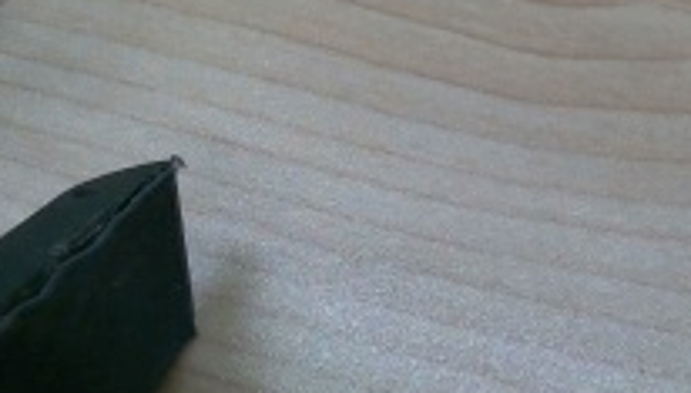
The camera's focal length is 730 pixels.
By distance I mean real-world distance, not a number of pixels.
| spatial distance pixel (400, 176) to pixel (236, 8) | 4.1 centimeters |
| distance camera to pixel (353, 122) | 11.0 centimeters |
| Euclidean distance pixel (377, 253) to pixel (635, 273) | 3.5 centimeters |
